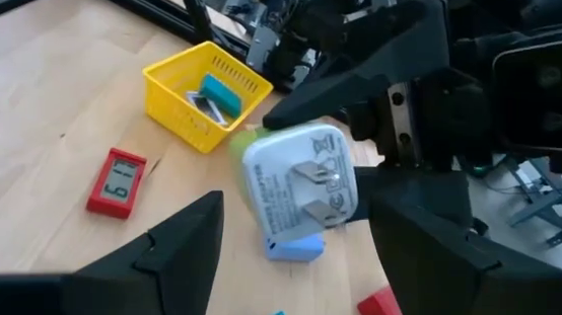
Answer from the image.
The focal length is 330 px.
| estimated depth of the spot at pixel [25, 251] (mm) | 226 |
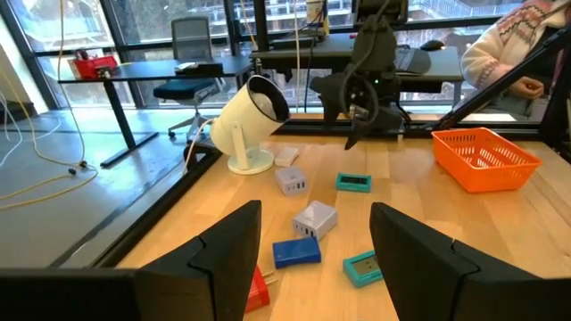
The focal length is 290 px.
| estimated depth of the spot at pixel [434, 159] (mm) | 601 |
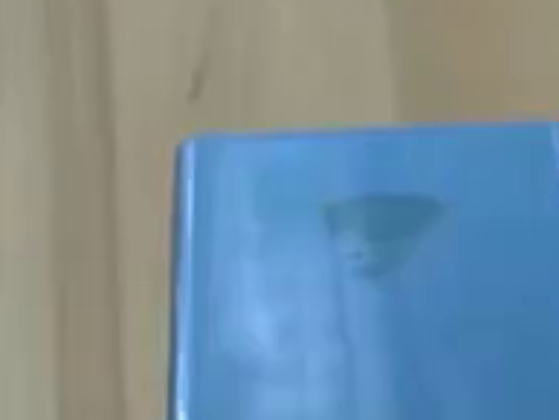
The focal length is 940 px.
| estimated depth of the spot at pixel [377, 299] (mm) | 90 |
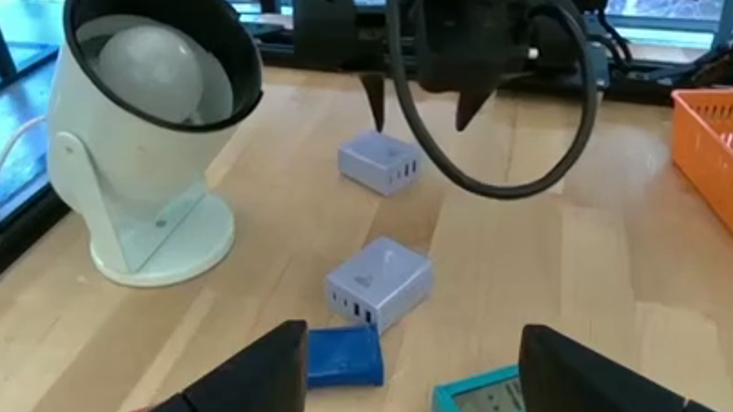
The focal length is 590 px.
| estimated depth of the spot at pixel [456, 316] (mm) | 374 |
